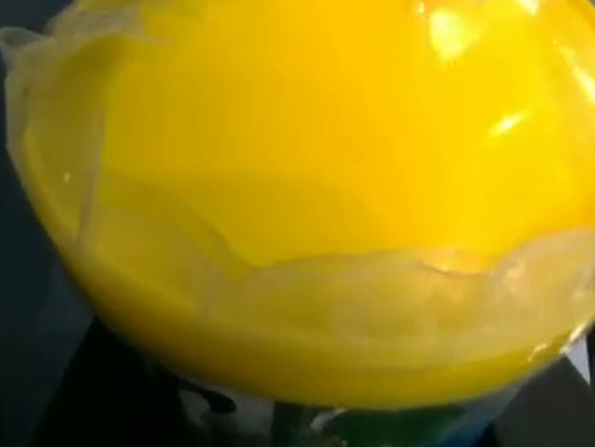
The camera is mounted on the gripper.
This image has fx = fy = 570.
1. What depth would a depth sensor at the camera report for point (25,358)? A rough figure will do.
Around 245 mm.
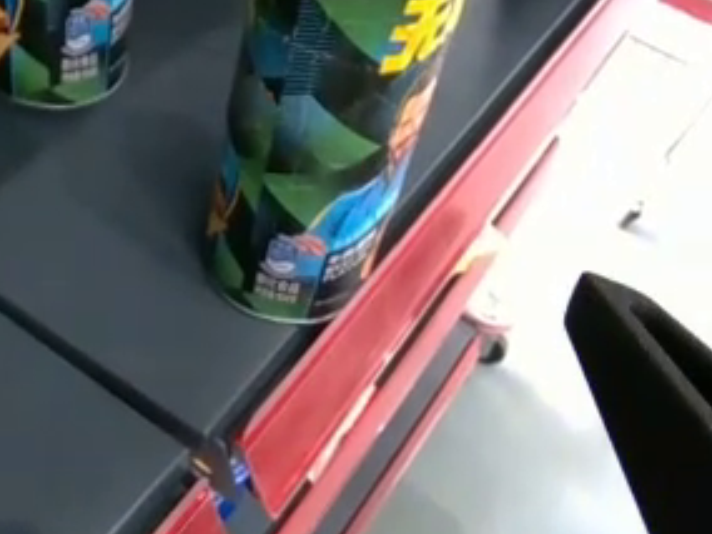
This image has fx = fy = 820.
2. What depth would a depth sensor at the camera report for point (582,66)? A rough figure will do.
Around 519 mm.
